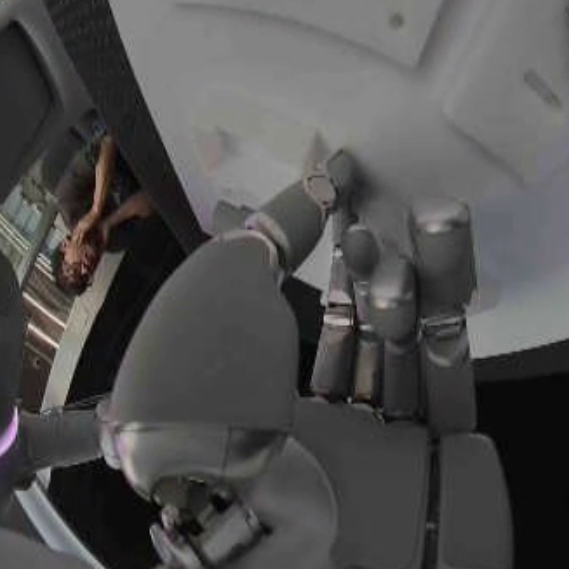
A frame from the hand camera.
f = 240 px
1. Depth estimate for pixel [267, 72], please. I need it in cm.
Roughly 9.3 cm from the viewpoint.
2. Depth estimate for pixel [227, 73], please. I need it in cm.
Roughly 10.2 cm from the viewpoint.
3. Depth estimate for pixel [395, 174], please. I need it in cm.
Roughly 10.6 cm from the viewpoint.
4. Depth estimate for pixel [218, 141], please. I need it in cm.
Roughly 13.2 cm from the viewpoint.
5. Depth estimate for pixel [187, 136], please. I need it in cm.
Roughly 15.6 cm from the viewpoint.
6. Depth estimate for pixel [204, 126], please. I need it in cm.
Roughly 11.0 cm from the viewpoint.
